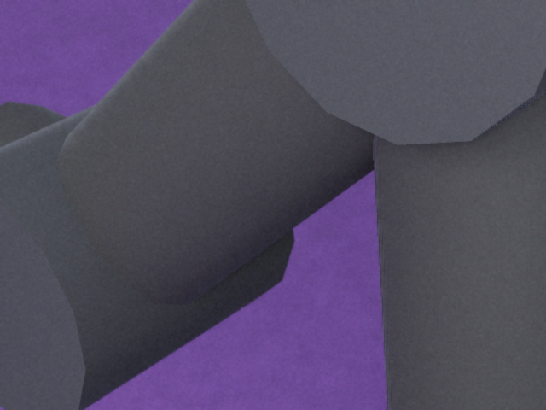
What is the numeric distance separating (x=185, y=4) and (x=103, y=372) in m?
2.120

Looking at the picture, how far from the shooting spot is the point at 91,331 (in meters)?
0.476

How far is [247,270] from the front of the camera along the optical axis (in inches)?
21.03

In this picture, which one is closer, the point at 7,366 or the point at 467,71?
the point at 467,71

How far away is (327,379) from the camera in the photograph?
64.39 inches

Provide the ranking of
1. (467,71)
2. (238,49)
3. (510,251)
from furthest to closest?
(238,49)
(510,251)
(467,71)

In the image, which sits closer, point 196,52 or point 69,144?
point 196,52

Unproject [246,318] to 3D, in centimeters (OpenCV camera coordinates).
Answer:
(-3.4, 14.9, 173.4)

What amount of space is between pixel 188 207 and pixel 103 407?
1175 millimetres

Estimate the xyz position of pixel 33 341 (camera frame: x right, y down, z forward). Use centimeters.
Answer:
(-9.0, 5.1, 49.6)

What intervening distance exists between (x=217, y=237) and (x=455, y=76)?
0.495ft

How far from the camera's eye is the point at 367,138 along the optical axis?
0.394m

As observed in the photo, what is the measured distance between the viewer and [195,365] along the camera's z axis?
165.0cm

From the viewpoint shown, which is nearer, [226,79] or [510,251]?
[510,251]

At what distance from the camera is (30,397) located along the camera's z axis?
0.516 m

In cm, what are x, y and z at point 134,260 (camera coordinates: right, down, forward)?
(-5.0, 2.0, 47.2)

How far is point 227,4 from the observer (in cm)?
39.9

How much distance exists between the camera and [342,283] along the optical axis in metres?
1.807

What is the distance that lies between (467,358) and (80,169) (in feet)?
0.546

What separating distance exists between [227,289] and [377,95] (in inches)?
8.06

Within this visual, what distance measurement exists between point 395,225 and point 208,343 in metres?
1.318

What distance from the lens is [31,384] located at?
0.511m

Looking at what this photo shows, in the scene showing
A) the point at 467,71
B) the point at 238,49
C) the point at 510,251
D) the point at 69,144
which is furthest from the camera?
the point at 69,144
